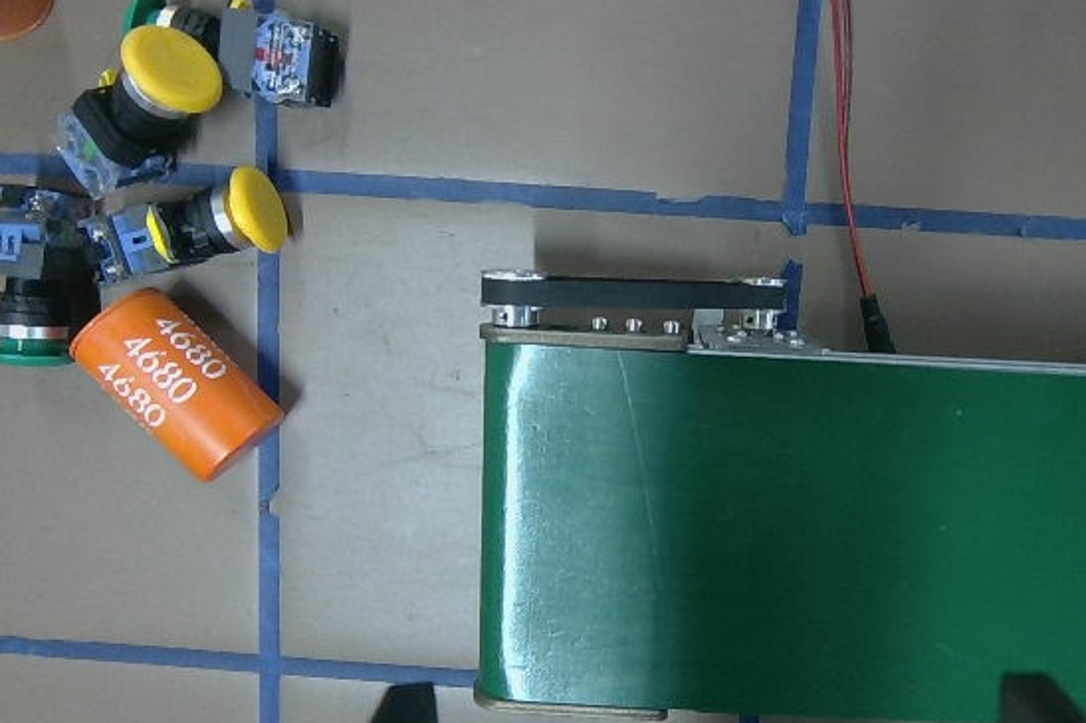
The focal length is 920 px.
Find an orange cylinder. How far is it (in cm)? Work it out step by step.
Location: (169, 375)
Edges: (105, 312), (245, 452)
Apparent size = sqrt((245 - 105)**2 + (452 - 312)**2) = 198 px
True size ~ 8.3 cm
Depth = focal length * true size / apparent size = 920 * 8.3 / 198 = 38.6 cm
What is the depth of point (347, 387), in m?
0.433
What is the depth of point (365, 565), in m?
0.447
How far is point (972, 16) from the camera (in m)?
0.397
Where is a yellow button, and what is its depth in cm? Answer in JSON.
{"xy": [169, 66], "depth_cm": 36.1}
